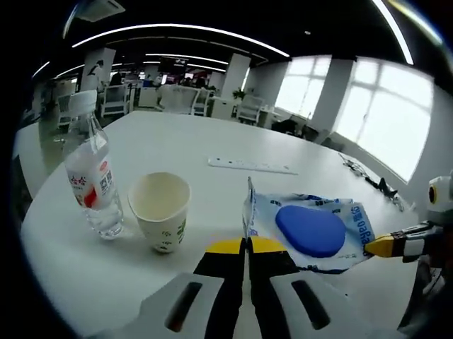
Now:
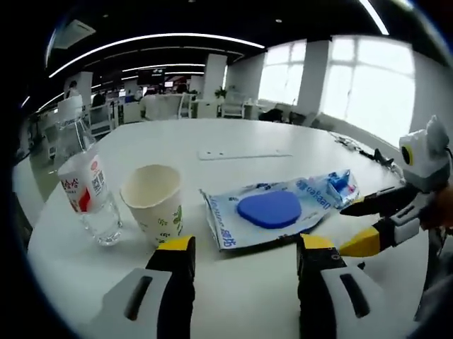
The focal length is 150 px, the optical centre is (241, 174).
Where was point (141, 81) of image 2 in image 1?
[162, 68]
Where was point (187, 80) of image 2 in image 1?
[208, 75]
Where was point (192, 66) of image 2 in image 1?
[214, 62]
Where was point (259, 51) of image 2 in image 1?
[283, 59]
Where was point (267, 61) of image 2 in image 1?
[289, 71]
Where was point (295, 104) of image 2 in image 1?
[310, 118]
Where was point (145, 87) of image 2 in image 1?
[165, 74]
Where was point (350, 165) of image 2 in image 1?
[354, 191]
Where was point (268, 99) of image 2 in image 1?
[285, 108]
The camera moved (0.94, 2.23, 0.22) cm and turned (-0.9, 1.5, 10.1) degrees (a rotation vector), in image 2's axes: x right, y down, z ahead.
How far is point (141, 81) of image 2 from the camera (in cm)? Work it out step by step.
Same point in image 1: (162, 68)
Lens distortion: too large to triangulate
Depth by eye ≈ 208.4 cm
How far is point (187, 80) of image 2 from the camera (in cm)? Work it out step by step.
Same point in image 1: (208, 75)
Lens distortion: too large to triangulate
Depth by eye ≈ 477.0 cm
